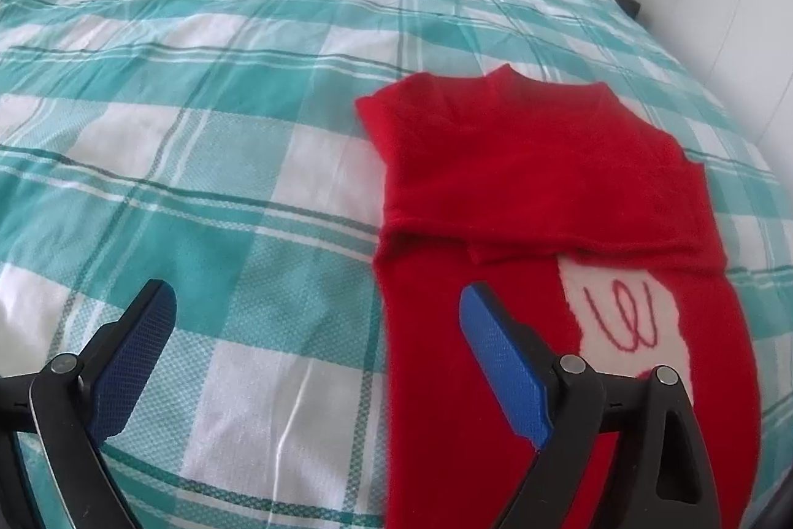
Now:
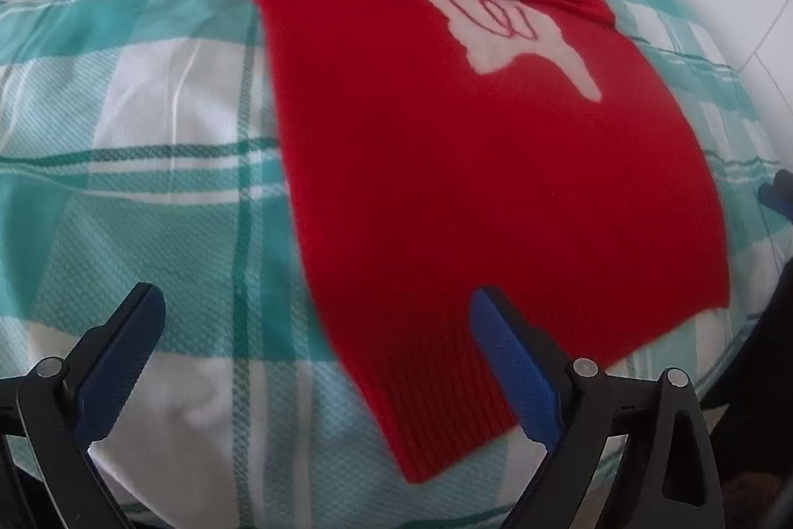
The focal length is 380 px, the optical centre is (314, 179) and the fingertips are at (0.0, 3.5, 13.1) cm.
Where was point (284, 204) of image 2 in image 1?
out of view
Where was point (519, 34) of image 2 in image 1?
[642, 341]
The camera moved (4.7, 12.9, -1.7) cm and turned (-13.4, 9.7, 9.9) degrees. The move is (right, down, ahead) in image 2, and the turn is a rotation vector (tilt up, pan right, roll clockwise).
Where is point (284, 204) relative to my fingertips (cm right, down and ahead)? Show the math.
Same point in image 1: out of view, so can't triangulate
Depth ≈ 15.0 cm
Right of the camera = (x - centre x) × depth / focal length = (284 - 314) × 15.0 / 380 = -1.2 cm
Down from the camera = (y - centre y) × depth / focal length = (204 - 179) × 15.0 / 380 = 1.0 cm
From the fingertips = (right, down, depth) - fingertips = (-1.2, 1.0, 15.0) - (0.0, 3.5, 13.1) = (-1.2, -2.5, 1.9) cm
If I closed now, would that point be between the fingertips? no
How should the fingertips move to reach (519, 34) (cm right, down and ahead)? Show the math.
Same point in image 1: (642, 341)
Lens distortion: too large to triangulate
Depth ≈ 23.0 cm
Right of the camera ≈ 14.7 cm
Down from the camera ≈ -10.4 cm
From the fingertips = (right, down, depth) - fingertips = (14.7, -10.4, 23.0) - (0.0, 3.5, 13.1) = (14.7, -13.9, 9.9) cm
If I closed now, would that point be between the fingertips? no
